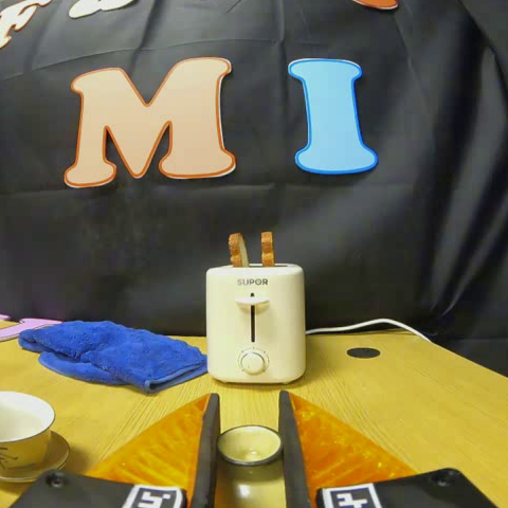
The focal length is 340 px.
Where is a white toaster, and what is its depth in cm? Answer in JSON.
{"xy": [254, 295], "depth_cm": 42.2}
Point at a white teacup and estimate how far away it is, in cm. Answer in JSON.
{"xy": [0, 422], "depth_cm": 17.4}
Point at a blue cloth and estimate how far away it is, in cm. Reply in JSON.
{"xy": [94, 350], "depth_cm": 48.3}
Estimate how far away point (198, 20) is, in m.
0.688
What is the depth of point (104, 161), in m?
0.697
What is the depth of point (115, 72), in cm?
68.5
